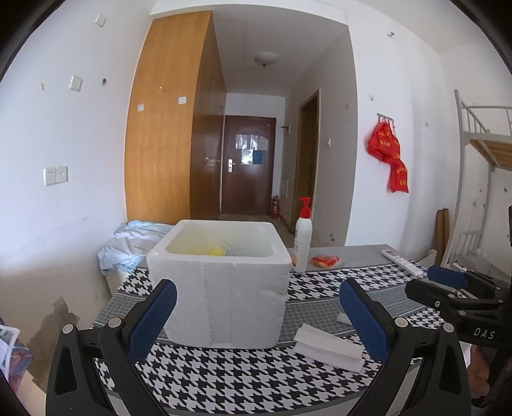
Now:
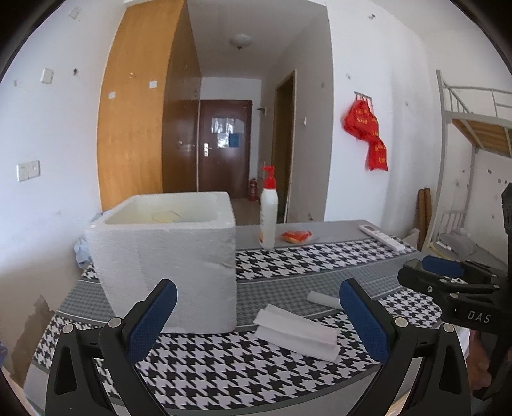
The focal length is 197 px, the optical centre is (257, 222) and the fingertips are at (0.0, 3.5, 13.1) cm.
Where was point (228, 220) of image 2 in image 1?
[285, 256]
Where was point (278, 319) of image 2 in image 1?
[313, 337]
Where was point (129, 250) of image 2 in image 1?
[195, 279]
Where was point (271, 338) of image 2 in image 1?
[307, 353]
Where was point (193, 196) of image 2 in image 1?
[242, 226]
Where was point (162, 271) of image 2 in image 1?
[224, 297]
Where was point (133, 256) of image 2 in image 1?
[199, 284]
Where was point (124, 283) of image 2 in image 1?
[183, 305]
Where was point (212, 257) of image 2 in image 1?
[271, 287]
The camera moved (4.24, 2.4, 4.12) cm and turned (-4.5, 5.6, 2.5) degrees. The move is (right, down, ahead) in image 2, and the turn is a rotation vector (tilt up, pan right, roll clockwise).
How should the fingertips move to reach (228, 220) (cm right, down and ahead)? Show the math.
In image 1: (285, 256)
Lens distortion: small
Without the rotation = (285, 256) rotated by (4.5, -5.6, -2.5) degrees = (266, 239)
Disparity in x = 266 − 228 = 38 px
Pixels from centre = 266 − 257 = 9 px
Depth = (focal length × move right − pixels from centre × move ahead) ÷ disparity = (197 × 4.24 − 9 × 4.12) ÷ 38 = (835.28 − 37.08) ÷ 38 = 798.2 ÷ 38 = 21.0 cm
Right of the camera = (x − centre x) × depth ÷ focal length = (228 − 257) × 21.0 ÷ 197 = -3.1 cm
Down from the camera = (y − centre y) × depth ÷ focal length = (220 − 222) × 21.0 ÷ 197 = -0.2 cm
Offset = (right, down, depth) − fingertips = (-3.1, -0.2, 21.0) − (0.0, 3.5, 13.1) = (-3.1, -3.7, 7.9) cm
Would the fingertips close on that exact spot? no
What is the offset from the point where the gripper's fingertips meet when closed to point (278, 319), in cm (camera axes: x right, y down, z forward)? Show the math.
In image 1: (313, 337)
Lens distortion: too large to triangulate
Depth by eye ≈ 25.2 cm
Right of the camera ≈ 3.0 cm
Down from the camera ≈ 13.6 cm
Offset = (right, down, depth) − fingertips = (3.0, 13.6, 25.2) − (0.0, 3.5, 13.1) = (3.0, 10.1, 12.1) cm
Would the fingertips close on that exact spot? no
